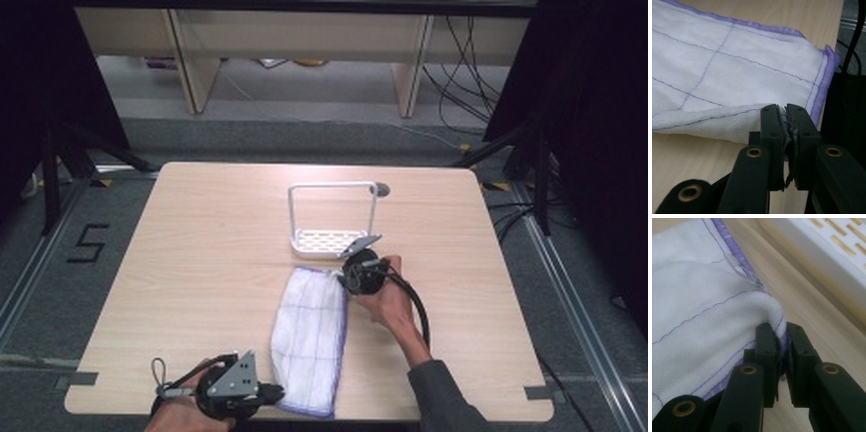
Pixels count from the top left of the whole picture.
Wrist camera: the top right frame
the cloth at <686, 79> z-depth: 0.155 meters
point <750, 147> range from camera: 0.072 meters
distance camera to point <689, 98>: 0.143 meters
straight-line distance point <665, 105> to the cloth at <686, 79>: 0.029 meters
